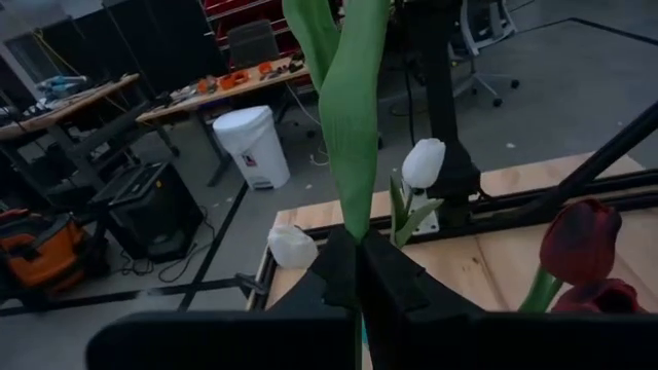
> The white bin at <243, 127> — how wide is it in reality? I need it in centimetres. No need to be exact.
37 cm
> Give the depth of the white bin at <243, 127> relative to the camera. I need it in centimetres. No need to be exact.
236 cm
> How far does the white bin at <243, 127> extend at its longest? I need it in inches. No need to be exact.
25 in
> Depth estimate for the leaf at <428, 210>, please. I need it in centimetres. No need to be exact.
33 cm
